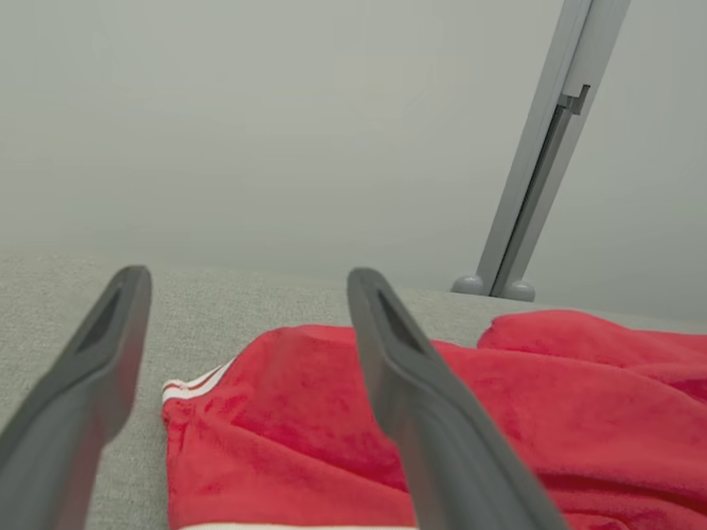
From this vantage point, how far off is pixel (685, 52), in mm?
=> 633 mm
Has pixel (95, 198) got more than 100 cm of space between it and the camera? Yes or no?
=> no
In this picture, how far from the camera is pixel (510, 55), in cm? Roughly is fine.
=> 62 cm
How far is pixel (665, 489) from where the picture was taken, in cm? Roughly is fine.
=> 22 cm
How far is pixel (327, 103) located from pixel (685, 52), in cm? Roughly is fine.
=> 41 cm
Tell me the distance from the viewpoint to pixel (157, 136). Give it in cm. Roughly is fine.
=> 63 cm
